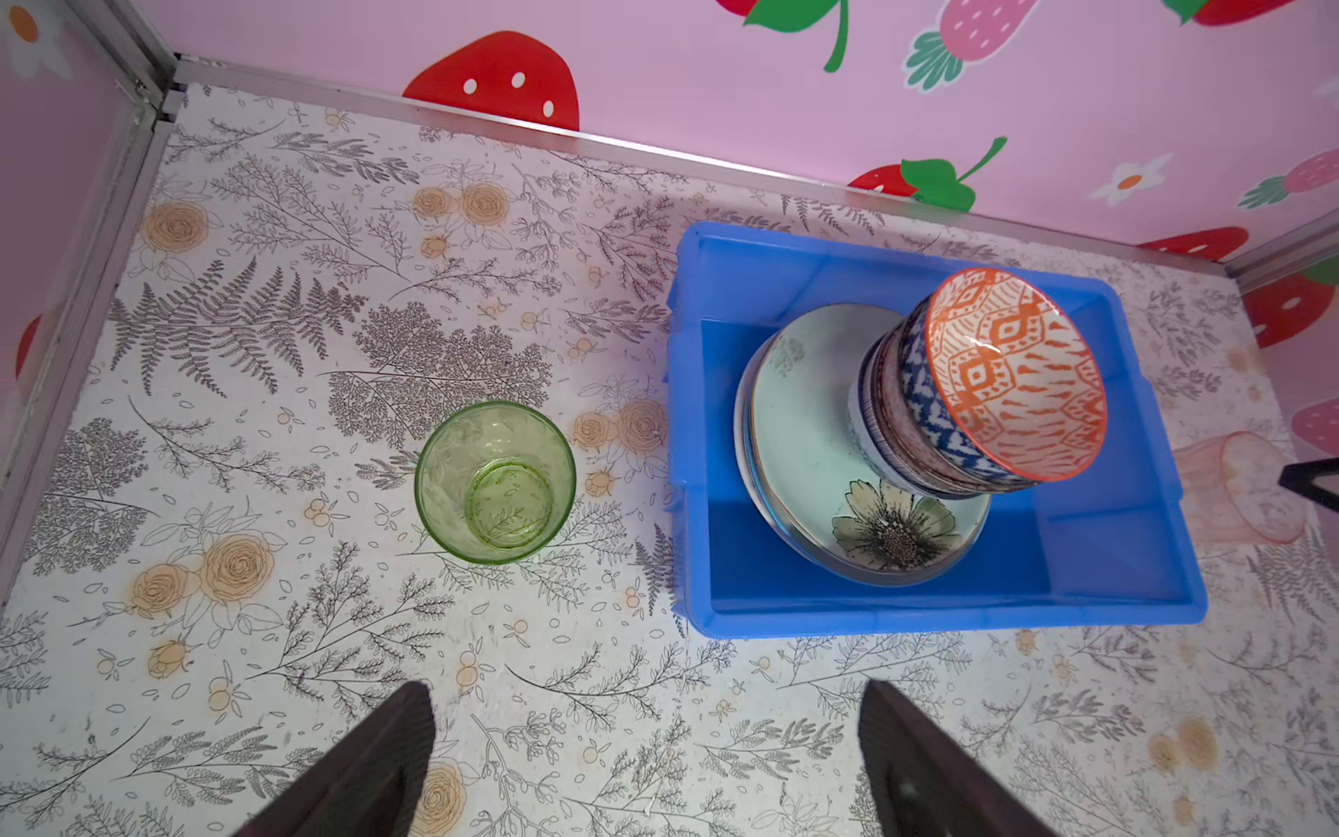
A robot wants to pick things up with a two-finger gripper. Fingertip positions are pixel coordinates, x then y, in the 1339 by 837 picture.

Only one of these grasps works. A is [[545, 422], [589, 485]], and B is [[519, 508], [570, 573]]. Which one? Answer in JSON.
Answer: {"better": "B", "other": "finger_hits_object"}

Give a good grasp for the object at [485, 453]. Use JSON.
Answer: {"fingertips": [[531, 472], [580, 442]]}

